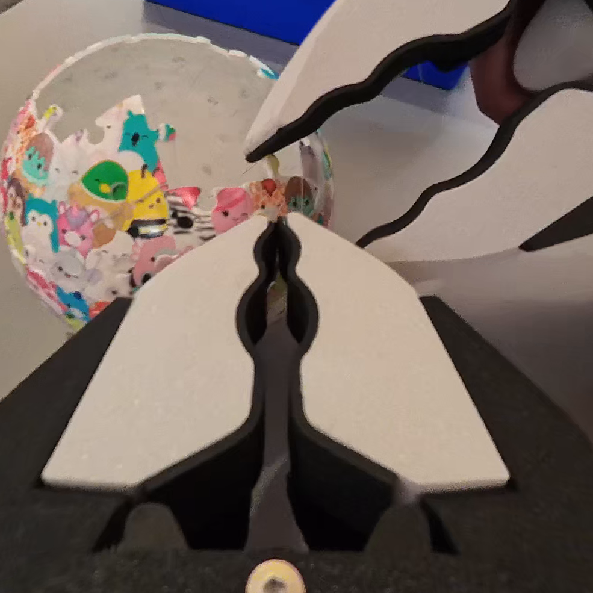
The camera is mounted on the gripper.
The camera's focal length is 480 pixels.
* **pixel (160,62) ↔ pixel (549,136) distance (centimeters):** 11.6
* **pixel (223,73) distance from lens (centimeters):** 15.4
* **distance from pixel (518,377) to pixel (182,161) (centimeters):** 10.2
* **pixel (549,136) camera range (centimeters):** 11.7
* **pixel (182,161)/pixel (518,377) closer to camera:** pixel (518,377)
